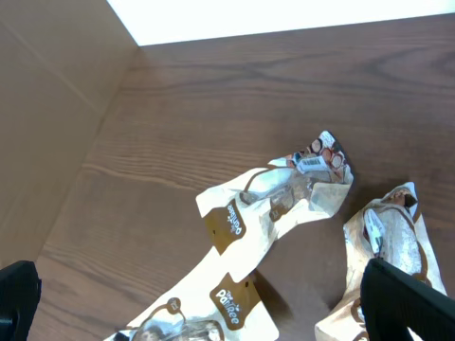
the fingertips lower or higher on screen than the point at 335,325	Higher.
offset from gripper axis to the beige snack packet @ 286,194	5.4 in to the right / 5.5 in down.
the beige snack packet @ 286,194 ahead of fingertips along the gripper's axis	11.3 in.
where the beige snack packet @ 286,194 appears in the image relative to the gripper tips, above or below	Above.
